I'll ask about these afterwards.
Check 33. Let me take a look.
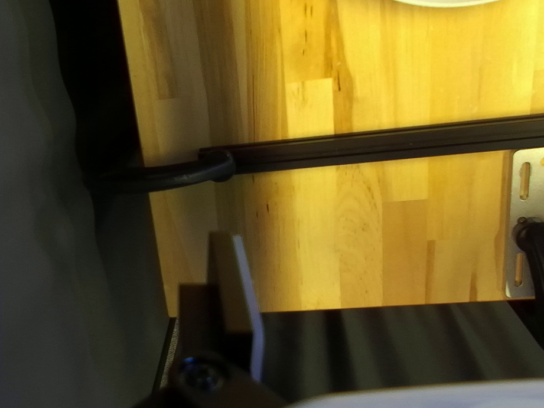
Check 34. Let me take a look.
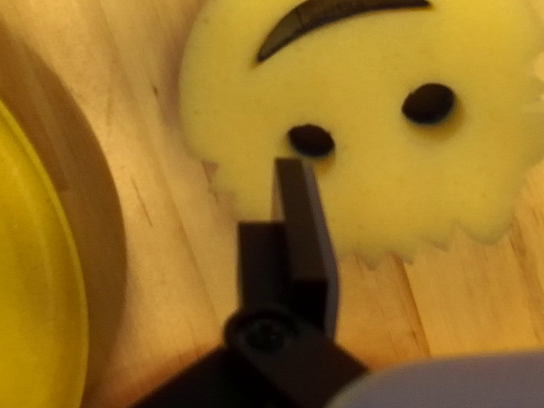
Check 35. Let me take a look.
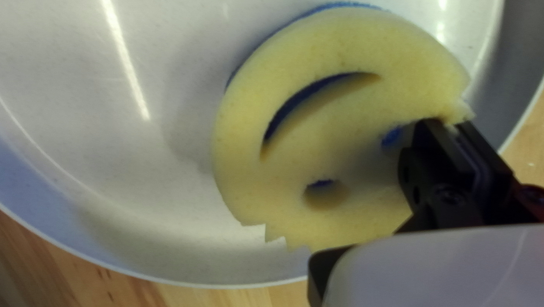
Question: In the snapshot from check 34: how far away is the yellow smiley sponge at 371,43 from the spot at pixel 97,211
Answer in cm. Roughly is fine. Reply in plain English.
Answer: Roughly 12 cm.

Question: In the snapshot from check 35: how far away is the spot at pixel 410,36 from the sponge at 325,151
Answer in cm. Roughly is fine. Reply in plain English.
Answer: It comes to 5 cm.

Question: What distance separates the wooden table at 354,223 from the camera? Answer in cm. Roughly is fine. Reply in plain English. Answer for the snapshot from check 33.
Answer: Depth: 54 cm.

